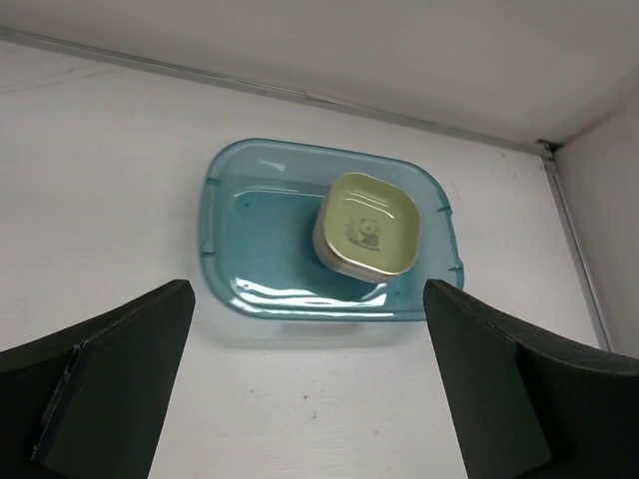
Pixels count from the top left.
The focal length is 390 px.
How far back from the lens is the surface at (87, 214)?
50.1 centimeters
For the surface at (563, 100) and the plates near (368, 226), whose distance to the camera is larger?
The surface at (563, 100)
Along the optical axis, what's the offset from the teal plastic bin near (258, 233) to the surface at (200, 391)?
-10.4 centimeters
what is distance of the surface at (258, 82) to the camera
68.4 centimeters
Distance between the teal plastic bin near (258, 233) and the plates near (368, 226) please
16.3 centimeters
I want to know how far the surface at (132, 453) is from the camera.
10.3 centimeters
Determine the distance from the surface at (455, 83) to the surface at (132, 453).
76.7 centimeters
